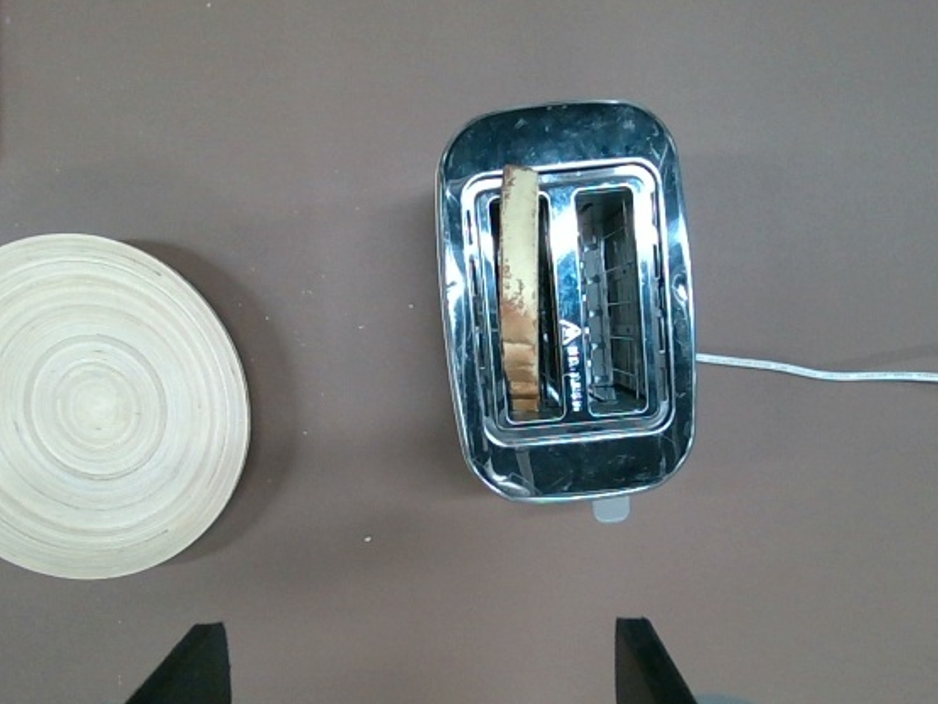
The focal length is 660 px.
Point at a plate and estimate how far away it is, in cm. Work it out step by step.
Location: (87, 423)
Opposite edges: (85, 236), (85, 577)
Apparent size = 577 − 236 = 341 px
True size ≈ 30.7 cm
Depth = focal length × true size ÷ apparent size = 660 × 30.7 ÷ 341 = 59.4 cm
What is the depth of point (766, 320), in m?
0.58
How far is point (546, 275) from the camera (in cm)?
42.1
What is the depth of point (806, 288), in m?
0.58
